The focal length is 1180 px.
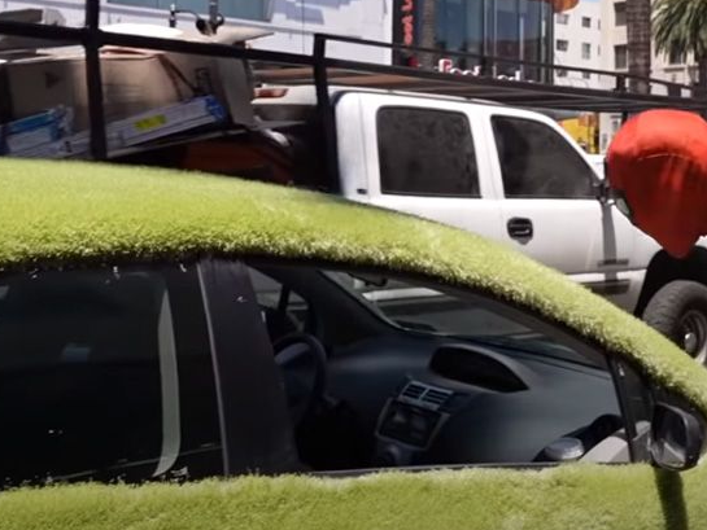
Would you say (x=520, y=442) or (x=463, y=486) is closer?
(x=463, y=486)

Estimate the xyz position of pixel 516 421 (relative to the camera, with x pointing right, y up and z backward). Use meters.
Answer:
(0.41, -0.39, -2.93)

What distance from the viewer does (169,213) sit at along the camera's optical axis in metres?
2.21

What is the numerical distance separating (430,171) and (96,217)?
540 cm

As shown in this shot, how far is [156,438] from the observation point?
213 centimetres

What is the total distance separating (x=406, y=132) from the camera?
7.24 m

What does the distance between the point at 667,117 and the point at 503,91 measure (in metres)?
5.42

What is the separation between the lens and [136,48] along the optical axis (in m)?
5.48

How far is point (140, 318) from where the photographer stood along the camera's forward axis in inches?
87.4

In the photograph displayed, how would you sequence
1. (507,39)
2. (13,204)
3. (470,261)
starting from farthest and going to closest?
1. (507,39)
2. (470,261)
3. (13,204)

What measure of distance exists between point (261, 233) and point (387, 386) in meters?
1.15

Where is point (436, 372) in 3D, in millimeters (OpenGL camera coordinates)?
(236, -306, -3338)

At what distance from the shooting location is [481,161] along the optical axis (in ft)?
25.0

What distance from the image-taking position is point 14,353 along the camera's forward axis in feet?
7.16

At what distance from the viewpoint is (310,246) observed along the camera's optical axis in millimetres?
2298

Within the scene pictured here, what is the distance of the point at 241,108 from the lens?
18.9ft

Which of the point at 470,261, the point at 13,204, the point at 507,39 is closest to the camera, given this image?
the point at 13,204

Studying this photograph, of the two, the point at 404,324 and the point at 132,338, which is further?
the point at 404,324

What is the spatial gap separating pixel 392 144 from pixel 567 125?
96.0 feet

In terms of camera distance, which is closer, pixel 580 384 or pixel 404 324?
pixel 580 384

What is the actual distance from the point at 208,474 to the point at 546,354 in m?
1.53

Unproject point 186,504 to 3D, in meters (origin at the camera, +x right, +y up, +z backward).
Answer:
(-0.28, -0.40, -1.98)

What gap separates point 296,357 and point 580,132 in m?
32.8
